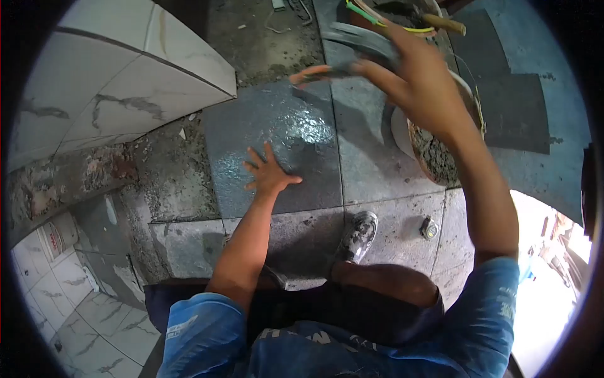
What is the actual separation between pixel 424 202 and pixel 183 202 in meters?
0.89

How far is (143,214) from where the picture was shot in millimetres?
625

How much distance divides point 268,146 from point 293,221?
0.24 m

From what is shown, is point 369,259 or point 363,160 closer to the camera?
point 363,160

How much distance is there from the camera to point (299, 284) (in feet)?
2.20

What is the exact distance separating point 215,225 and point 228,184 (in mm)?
160

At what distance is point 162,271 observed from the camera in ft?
2.20

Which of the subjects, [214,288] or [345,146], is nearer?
[214,288]

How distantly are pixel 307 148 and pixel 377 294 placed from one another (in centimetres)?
42.3

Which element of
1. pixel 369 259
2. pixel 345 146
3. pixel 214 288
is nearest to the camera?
pixel 214 288

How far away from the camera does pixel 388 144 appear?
53.3cm

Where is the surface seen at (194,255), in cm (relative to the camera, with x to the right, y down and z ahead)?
(-42.8, 25.0, 65.5)

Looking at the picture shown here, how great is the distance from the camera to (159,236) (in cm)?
64.4

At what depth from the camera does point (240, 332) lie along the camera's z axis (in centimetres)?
20.3

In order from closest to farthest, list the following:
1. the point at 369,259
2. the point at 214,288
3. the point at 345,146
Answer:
1. the point at 214,288
2. the point at 345,146
3. the point at 369,259

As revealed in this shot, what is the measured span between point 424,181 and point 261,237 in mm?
543

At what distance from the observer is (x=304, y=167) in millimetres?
560

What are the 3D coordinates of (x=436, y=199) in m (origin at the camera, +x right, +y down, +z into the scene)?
(0.493, 0.026, 0.582)

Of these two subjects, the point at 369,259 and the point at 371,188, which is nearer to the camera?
the point at 371,188

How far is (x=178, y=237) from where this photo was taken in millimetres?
645

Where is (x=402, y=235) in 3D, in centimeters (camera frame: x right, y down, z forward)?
(35.9, 15.1, 61.3)

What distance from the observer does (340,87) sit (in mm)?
498

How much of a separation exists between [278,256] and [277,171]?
32.0 centimetres
